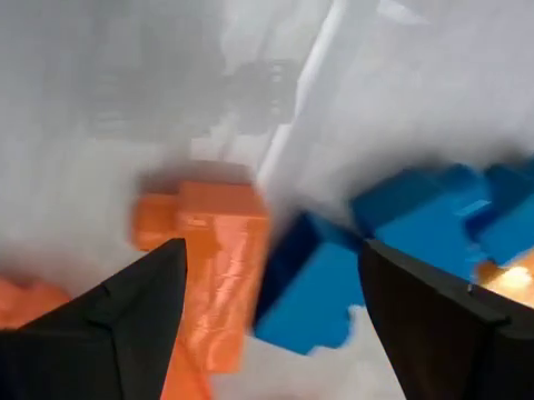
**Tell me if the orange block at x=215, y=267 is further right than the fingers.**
No.

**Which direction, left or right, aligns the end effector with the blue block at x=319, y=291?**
Right.

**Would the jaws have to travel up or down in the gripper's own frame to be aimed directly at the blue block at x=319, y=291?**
Down.

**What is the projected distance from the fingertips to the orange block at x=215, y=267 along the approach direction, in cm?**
4.3 cm.

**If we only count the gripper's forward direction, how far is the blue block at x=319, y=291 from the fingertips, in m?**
0.052 m.

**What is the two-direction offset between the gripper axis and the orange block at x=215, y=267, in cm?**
Left 2.1 cm / down 2.9 cm.

